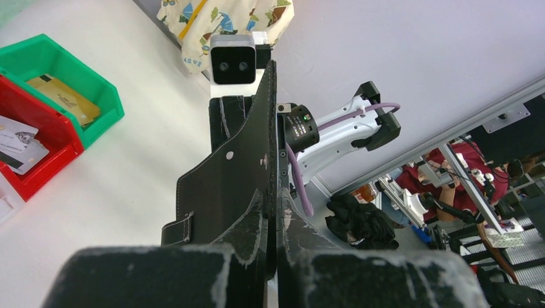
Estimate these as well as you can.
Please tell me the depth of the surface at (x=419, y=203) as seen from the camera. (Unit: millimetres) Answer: Approximately 1532 millimetres.
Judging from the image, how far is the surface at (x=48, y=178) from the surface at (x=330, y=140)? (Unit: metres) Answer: Approximately 0.436 metres.
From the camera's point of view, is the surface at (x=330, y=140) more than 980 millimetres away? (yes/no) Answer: No.
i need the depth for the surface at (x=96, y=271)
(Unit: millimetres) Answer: Approximately 32 millimetres.
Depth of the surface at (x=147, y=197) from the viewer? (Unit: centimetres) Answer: Approximately 54.7 centimetres.
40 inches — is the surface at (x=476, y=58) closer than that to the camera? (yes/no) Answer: Yes.
